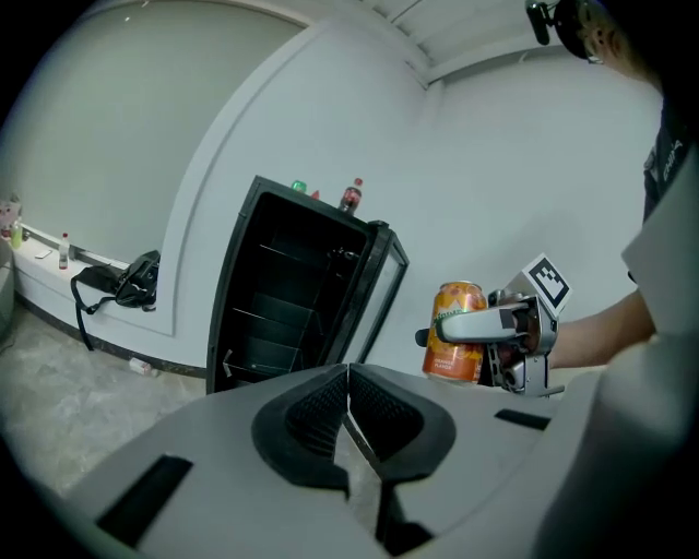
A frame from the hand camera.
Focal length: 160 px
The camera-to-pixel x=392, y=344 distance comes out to seven hundred sixty-four millimetres.
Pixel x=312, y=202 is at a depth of four hundred nineteen millimetres.
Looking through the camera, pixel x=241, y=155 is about five hundred fifty-eight millimetres away.
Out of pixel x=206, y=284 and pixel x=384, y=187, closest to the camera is pixel x=206, y=284.
